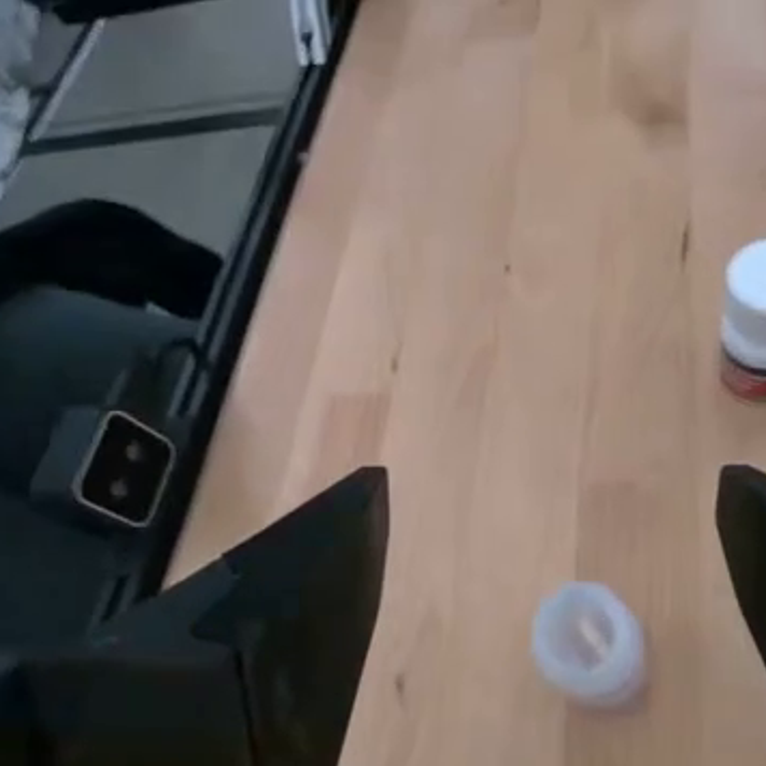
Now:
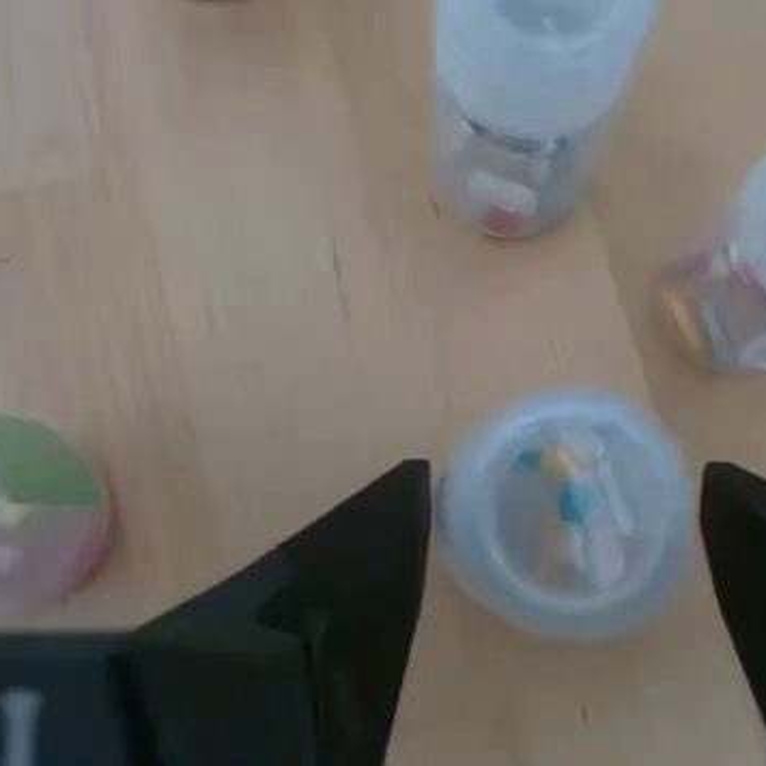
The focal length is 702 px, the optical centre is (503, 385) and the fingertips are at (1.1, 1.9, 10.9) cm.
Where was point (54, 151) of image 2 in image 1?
[657, 468]
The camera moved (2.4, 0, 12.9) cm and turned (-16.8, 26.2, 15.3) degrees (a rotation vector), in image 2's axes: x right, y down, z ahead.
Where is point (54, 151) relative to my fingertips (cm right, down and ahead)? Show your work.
Match in image 1: (657, 468)
Lens distortion: small
With the camera's turn undone = (657, 468) rotated by (16.8, -26.2, -15.3) degrees = (320, 259)
Disparity in x = 320 − 54 = 266 px
Pixels from centre = 320 − 503 = -183 px
Depth = (focal length × move right − pixels from centre × move ahead) / disparity = (702 × 2.4 − (-183) × 12.9) / 266 = (1684.8 − (-2360.7)) / 266 = 4045.5 / 266 = 15.2 cm
Right of the camera = (x − centre x) × depth / focal length = (54 − 503) × 15.2 / 702 = -9.7 cm
Down from the camera = (y − centre y) × depth / focal length = (151 − 385) × 15.2 / 702 = -5.1 cm
Offset = (right, down, depth) − fingertips = (-9.7, -5.1, 15.2) − (1.1, 1.9, 10.9) = (-10.8, -7.0, 4.3) cm
Between the fingers? no
